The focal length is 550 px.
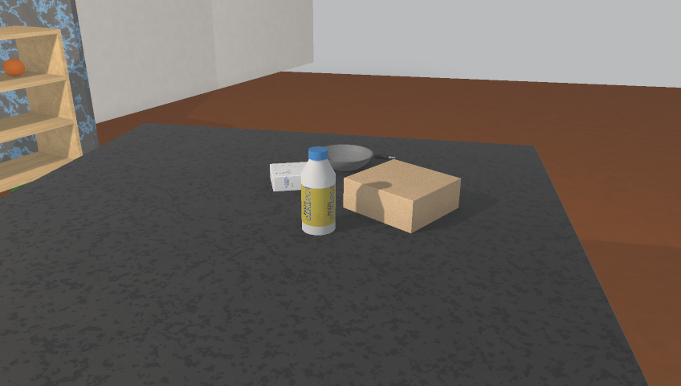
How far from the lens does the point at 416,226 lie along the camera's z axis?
2.905 feet

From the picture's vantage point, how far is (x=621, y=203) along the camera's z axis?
2.545m

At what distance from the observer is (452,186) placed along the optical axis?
0.938 m

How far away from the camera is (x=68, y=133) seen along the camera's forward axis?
6.637 ft

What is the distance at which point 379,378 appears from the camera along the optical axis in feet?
1.876

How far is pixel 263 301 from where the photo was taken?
2.294ft

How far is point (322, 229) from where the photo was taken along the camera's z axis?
87.0 cm

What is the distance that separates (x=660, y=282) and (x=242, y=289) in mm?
1714

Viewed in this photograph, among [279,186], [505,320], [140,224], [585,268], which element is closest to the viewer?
[505,320]

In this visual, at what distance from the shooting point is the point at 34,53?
196.1cm

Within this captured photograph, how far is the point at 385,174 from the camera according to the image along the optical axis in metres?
0.965

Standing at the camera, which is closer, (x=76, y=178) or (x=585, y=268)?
(x=585, y=268)

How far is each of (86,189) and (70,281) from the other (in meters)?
0.347

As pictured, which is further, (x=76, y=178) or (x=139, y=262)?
(x=76, y=178)

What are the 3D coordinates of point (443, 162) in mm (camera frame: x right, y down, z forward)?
(224, -67, 1203)

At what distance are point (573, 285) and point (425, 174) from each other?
32.2cm

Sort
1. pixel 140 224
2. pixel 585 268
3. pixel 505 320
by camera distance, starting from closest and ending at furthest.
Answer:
pixel 505 320, pixel 585 268, pixel 140 224

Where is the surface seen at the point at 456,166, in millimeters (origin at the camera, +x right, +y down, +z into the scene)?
(246, -55, 1174)

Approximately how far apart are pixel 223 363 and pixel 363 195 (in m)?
0.415

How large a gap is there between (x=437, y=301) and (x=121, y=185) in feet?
2.194

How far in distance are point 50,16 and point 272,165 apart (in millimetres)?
1833

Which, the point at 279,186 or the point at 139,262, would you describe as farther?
the point at 279,186

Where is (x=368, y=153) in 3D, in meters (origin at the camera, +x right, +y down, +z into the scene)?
(0.059, -0.085, 1.177)
